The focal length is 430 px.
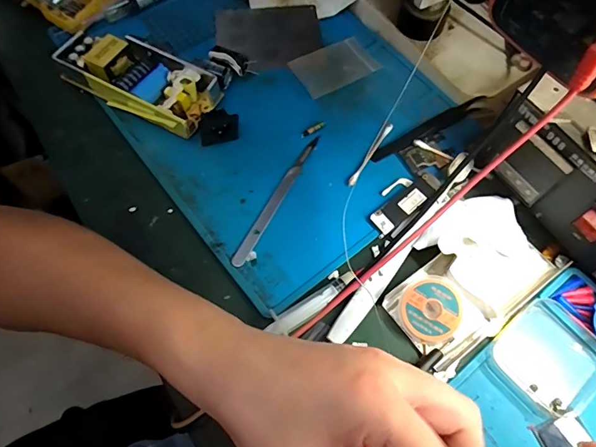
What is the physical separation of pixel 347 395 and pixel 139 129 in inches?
10.97

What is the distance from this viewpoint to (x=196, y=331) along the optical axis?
0.717 ft

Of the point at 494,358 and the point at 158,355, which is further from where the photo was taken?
the point at 494,358

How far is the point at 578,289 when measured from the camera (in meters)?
0.304

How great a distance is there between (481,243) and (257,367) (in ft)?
0.649

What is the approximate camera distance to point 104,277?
0.247 metres

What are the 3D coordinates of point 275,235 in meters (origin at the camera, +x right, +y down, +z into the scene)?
(-0.017, 0.009, 0.322)

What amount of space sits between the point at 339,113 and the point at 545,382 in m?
0.256

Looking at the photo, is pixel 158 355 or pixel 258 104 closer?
pixel 158 355

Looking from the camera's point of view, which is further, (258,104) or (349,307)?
(258,104)

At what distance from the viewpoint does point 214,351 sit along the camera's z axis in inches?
8.25

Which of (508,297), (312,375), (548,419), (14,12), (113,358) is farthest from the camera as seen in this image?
(113,358)

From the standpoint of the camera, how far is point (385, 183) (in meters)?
0.345

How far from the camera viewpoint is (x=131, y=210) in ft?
1.080

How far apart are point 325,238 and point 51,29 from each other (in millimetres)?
321

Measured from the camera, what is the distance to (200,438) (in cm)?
36.0

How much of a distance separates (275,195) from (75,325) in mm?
163

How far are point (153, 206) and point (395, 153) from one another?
19.9 cm

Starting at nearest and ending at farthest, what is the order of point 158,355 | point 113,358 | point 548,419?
1. point 158,355
2. point 548,419
3. point 113,358

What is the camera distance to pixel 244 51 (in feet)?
1.279

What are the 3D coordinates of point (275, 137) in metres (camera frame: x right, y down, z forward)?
(-0.018, -0.072, 0.356)

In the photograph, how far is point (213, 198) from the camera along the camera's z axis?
33.1 centimetres

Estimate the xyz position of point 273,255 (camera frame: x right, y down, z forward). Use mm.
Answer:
(-18, 23, 316)
